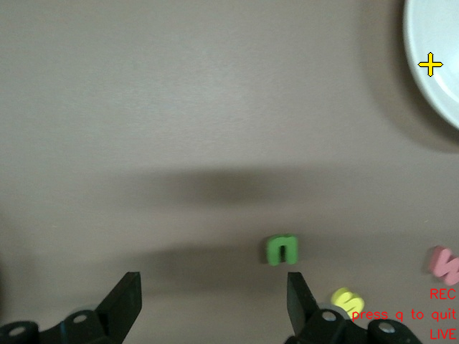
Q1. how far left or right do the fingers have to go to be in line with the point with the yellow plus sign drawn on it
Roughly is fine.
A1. right by 17cm

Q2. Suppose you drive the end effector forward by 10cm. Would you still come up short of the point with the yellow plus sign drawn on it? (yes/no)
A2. no

